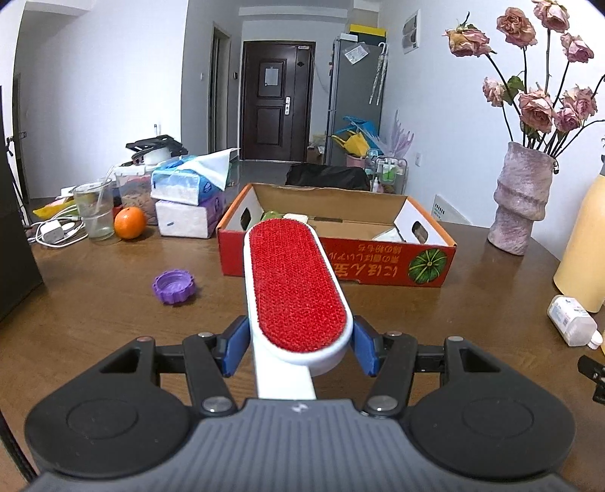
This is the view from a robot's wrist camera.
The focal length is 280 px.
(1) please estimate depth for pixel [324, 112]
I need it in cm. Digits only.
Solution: 425
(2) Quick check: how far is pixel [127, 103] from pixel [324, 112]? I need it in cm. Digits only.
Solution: 308
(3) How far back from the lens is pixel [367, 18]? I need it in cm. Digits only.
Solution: 263
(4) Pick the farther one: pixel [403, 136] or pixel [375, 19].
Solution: pixel [375, 19]
